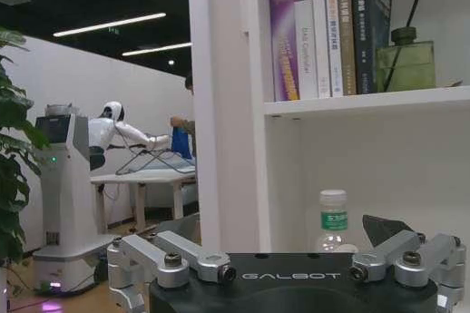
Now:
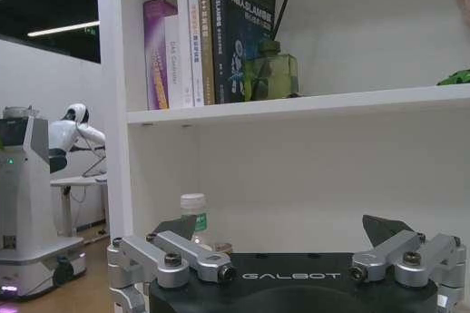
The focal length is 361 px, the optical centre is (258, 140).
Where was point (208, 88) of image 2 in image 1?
[348, 77]
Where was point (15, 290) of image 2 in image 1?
[59, 286]
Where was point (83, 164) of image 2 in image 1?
[118, 162]
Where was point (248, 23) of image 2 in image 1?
[377, 8]
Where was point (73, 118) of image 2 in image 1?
[110, 116]
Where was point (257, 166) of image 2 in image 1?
[369, 162]
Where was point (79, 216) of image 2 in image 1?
[112, 213]
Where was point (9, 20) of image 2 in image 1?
[37, 20]
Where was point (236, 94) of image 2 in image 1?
[374, 84]
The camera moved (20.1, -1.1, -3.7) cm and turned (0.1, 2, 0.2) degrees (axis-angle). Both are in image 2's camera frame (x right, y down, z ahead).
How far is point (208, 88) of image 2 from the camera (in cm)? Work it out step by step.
Match in image 1: (348, 77)
Lens distortion: small
Without the rotation = (348, 77) rotated by (-0.1, -2, -0.2) degrees = (334, 78)
Shift in x = 334 - 208 = 126 px
Pixels from centre = 334 - 258 = 76 px
Depth = (focal length * move right - pixels from centre * move ahead) / shift = (361 * 20.1 - 76 * (-3.7)) / 126 = (7256.1 - (-281.2)) / 126 = 7537.3 / 126 = 59.8 cm
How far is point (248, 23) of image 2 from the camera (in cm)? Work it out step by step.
Match in image 1: (377, 8)
Lens distortion: small
Without the rotation = (377, 8) rotated by (-0.1, -2, -0.2) degrees = (363, 10)
Shift in x = 363 - 248 = 115 px
Pixels from centre = 363 - 258 = 105 px
Depth = (focal length * move right - pixels from centre * move ahead) / shift = (361 * 20.1 - 105 * (-3.7)) / 115 = (7256.1 - (-388.5)) / 115 = 7644.6 / 115 = 66.5 cm
